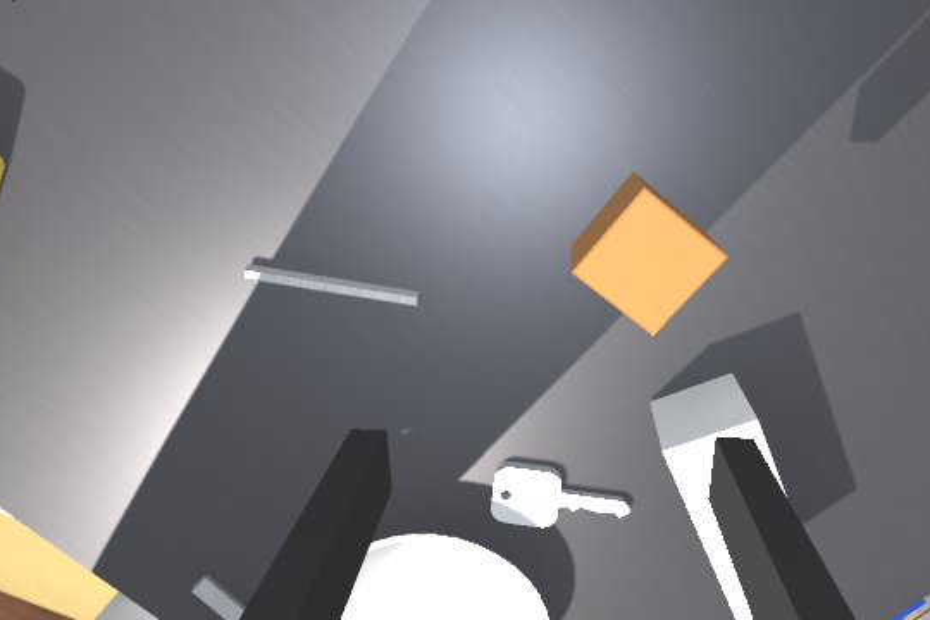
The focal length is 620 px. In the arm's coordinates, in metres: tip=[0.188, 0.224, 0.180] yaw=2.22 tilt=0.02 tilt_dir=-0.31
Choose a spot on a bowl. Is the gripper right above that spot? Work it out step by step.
Bowl: pixel (440, 582)
Spot straight below the gripper: (555, 314)
Offset right in the image ≈ -0.044 m
Offset up in the image ≈ -0.114 m
Image right, in the arm's axes = (cos(yaw), sin(yaw)) = (cos(2.22), sin(2.22)) = (-0.605, 0.797)
Image up, in the arm's axes = (-sin(yaw), cos(yaw)) = (-0.797, -0.605)
Move = offset right × image right + offset up × image up = -0.044 × (-0.605, 0.797) + (-0.114) × (-0.797, -0.605) = (0.117, 0.034) m
New position = tip + move = (0.188, 0.224) + (0.117, 0.034) = (0.305, 0.258) m
Length of the move = √(0.117² + 0.034²) = 0.122 m
Lined up (within 0.02 m)? 0.122 ≥ 0.02, so no
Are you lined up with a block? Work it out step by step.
Block: pixel (644, 255)
Spot straight below the gripper: (555, 314)
Offset right in the image ≈ 0.023 m
Offset up in the image ≈ 0.029 m
Image right, in the arm's axes = (cos(yaw), sin(yaw)) = (cos(2.22), sin(2.22)) = (-0.605, 0.797)
Image up, in the arm's axes = (-sin(yaw), cos(yaw)) = (-0.797, -0.605)
Move = offset right × image right + offset up × image up = 0.023 × (-0.605, 0.797) + 0.029 × (-0.797, -0.605) = (-0.037, 0.001) m
New position = tip + move = (0.188, 0.224) + (-0.037, 0.001) = (0.151, 0.225) m
Length of the move = √((-0.037)² + 0.001²) = 0.037 m
Lined up (within 0.02 m)? 0.037 ≥ 0.02, so no
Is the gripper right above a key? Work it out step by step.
Key: pixel (543, 496)
Spot straight below the gripper: (555, 314)
Offset right in the image ≈ -0.004 m
Offset up in the image ≈ -0.071 m
Image right, in the arm's axes = (cos(yaw), sin(yaw)) = (cos(2.22), sin(2.22)) = (-0.605, 0.797)
Image up, in the arm's axes = (-sin(yaw), cos(yaw)) = (-0.797, -0.605)
Move = offset right × image right + offset up × image up = -0.004 × (-0.605, 0.797) + (-0.071) × (-0.797, -0.605) = (0.059, 0.040) m
New position = tip + move = (0.188, 0.224) + (0.059, 0.040) = (0.247, 0.264) m
Length of the move = √(0.059² + 0.040²) = 0.071 m
Lined up (within 0.02 m)? 0.071 ≥ 0.02, so no
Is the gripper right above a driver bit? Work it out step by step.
Driver bit: pixel (333, 285)
Spot straight below the gripper: (555, 314)
Offset right in the image ≈ -0.073 m
Offset up in the image ≈ 0.010 m
Image right, in the arm's axes = (cos(yaw), sin(yaw)) = (cos(2.22), sin(2.22)) = (-0.605, 0.797)
Image up, in the arm's axes = (-sin(yaw), cos(yaw)) = (-0.797, -0.605)
Move = offset right × image right + offset up × image up = -0.073 × (-0.605, 0.797) + 0.010 × (-0.797, -0.605) = (0.036, -0.064) m
New position = tip + move = (0.188, 0.224) + (0.036, -0.064) = (0.224, 0.160) m
Length of the move = √(0.036² + (-0.064)²) = 0.073 m
Lined up (within 0.02 m)? 0.073 ≥ 0.02, so no
